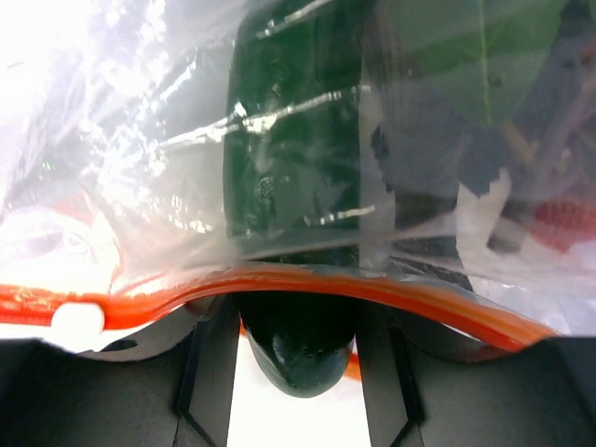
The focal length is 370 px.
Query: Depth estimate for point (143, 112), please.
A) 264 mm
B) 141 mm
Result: B
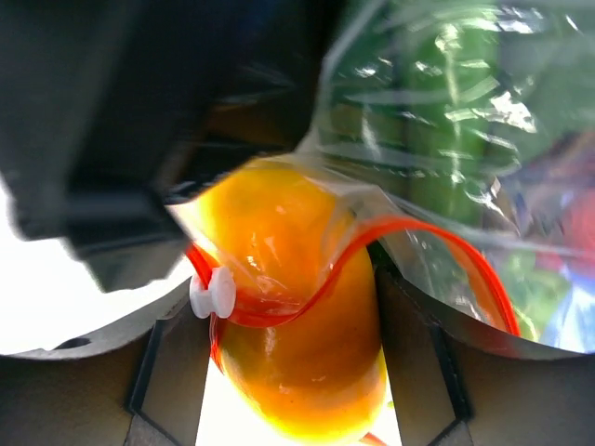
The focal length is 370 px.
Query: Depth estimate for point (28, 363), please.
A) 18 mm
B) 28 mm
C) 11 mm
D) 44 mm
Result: D
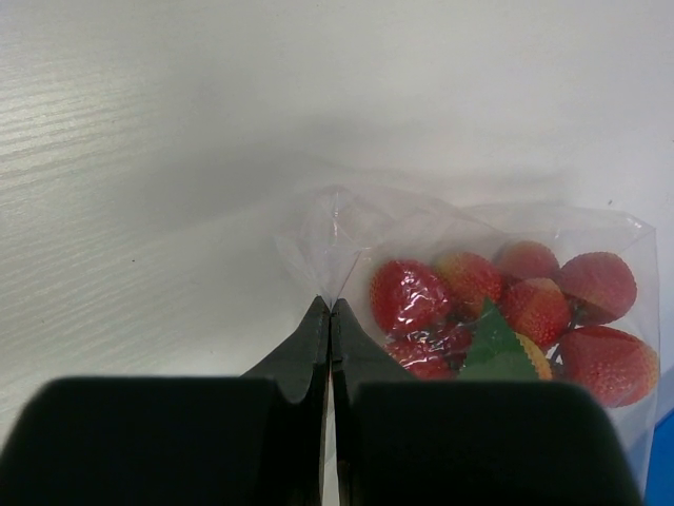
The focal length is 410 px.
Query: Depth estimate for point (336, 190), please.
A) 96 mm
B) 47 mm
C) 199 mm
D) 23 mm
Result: C
